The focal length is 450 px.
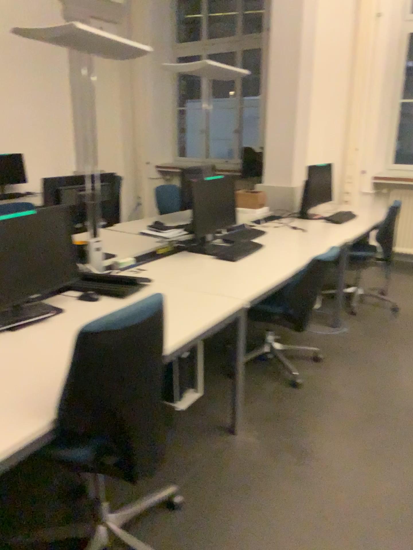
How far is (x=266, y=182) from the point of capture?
4.79 metres

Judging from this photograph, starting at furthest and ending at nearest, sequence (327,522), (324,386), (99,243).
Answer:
(99,243) > (324,386) > (327,522)

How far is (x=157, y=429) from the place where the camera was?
233cm

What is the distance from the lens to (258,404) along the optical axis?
2.59m

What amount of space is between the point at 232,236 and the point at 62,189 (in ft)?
4.22

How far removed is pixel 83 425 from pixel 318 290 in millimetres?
3118

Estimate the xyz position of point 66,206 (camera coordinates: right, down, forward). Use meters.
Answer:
(-0.71, -0.32, 2.31)

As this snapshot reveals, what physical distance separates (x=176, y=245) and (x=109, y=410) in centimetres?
187

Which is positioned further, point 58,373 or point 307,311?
point 307,311

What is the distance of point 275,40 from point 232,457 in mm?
3971

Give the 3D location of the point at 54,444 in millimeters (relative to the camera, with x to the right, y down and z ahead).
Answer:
(-491, 569, 1468)

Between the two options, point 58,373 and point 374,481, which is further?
point 374,481

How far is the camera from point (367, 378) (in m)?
2.86

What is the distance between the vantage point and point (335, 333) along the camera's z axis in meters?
3.48

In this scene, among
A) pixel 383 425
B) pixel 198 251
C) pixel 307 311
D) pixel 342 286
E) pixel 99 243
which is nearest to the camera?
pixel 383 425

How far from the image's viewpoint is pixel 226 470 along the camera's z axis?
81.5 inches

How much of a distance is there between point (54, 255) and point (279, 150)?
322 centimetres

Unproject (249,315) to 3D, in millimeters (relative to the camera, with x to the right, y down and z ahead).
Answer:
(320, 342, 3309)

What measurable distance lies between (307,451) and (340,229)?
1.97 metres

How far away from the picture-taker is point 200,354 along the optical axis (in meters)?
2.47

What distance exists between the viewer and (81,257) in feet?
9.04

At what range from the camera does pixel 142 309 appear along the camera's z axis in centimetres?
134
